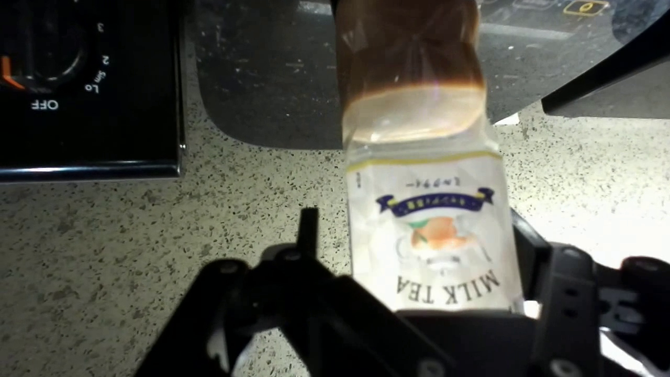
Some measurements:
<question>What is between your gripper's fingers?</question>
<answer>A bottle of milk tea</answer>
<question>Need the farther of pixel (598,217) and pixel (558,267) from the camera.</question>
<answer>Pixel (598,217).</answer>
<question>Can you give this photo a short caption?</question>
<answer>A robot gripper around a labelled milk tea bottle above a speckled counter, with black appliances nearby.</answer>
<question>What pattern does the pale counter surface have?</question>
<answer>It is covered in small dark speckles.</answer>
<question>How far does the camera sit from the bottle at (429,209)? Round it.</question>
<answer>About 13 centimeters.</answer>
